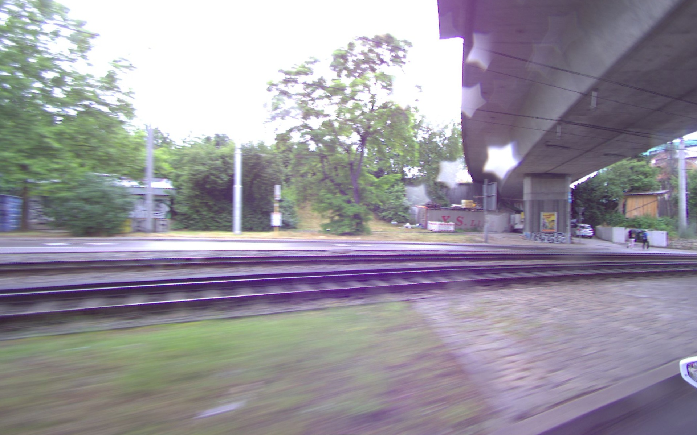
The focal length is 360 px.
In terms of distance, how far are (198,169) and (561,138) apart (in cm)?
2921

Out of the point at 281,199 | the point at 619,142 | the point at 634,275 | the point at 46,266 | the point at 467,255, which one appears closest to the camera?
the point at 46,266

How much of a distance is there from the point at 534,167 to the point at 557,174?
9.54 ft

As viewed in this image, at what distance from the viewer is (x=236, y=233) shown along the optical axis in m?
22.5

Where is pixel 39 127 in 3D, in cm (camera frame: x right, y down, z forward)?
(-1605, -460, 1842)

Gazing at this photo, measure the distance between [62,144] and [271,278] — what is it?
19.0 metres

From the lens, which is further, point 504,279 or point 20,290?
point 504,279

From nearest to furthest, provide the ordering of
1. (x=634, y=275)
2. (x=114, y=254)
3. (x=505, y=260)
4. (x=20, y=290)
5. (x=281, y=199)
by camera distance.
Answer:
(x=20, y=290), (x=634, y=275), (x=114, y=254), (x=505, y=260), (x=281, y=199)

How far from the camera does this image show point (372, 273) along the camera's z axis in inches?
363

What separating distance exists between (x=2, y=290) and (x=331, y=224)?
23977 millimetres

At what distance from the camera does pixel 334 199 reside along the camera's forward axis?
28863 mm

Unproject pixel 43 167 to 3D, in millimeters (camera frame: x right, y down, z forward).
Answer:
(-16106, -2659, 18686)

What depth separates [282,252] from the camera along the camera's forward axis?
531 inches

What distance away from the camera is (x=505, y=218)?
47.7 m

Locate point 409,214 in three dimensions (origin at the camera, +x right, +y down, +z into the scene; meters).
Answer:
(7.60, -0.73, 46.70)

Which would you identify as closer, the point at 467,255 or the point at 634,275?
the point at 634,275

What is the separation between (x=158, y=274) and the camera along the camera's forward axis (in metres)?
7.80

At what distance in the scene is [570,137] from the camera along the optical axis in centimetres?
2145

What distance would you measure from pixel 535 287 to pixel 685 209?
44484mm

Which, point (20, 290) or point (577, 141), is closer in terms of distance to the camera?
point (20, 290)

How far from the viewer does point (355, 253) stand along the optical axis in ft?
45.5

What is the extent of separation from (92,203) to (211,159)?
14.6 m

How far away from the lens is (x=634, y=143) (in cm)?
2182
